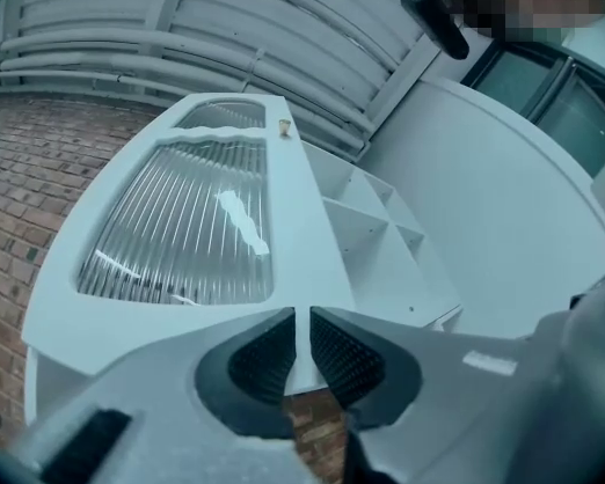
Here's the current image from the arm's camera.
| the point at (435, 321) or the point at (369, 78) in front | the point at (435, 321) |
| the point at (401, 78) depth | 100 cm |
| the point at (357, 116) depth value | 105 cm |
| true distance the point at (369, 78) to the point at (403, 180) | 99 cm |
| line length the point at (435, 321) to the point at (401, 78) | 177 cm |
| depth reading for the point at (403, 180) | 114 cm |
